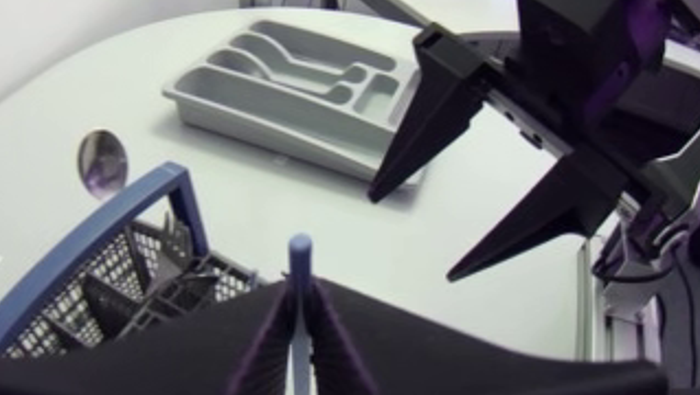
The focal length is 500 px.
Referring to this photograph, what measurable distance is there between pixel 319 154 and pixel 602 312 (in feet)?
1.24

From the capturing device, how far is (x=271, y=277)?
498 mm

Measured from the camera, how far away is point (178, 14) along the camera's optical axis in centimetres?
112.3

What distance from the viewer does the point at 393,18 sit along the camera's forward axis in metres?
1.19

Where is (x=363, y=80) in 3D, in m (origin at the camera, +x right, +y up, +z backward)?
(0.022, 0.179, -0.746)

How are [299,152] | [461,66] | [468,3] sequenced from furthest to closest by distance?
[468,3]
[299,152]
[461,66]

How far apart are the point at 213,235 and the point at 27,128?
36.7 centimetres

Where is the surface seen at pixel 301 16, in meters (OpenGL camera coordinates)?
(-0.096, 0.374, -0.977)

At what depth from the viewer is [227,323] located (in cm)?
7.4

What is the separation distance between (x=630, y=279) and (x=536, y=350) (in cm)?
11.7

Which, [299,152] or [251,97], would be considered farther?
[251,97]

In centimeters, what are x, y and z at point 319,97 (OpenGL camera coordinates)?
(-4.4, 14.7, -72.1)

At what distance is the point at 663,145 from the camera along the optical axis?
203.2cm

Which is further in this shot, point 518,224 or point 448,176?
point 448,176

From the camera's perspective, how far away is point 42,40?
0.73 meters

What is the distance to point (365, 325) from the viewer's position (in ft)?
0.24

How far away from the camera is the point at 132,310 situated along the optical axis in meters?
0.33

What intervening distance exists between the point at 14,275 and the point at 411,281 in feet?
1.40

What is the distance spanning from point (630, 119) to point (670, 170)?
6.864 feet

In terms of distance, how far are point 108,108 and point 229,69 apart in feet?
0.65

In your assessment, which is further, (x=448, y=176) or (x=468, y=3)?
(x=468, y=3)

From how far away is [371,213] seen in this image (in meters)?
0.58

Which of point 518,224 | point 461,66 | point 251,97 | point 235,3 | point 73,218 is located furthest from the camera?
point 235,3
